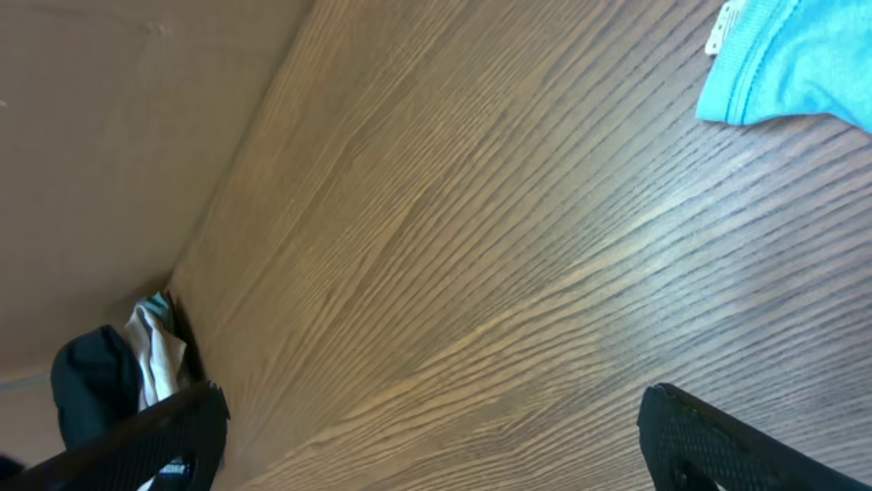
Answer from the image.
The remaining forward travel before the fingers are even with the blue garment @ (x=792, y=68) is 13.5 cm.
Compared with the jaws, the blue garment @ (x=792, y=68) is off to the right.
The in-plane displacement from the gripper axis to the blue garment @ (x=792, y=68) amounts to 15.7 cm to the right and 6.1 cm up.
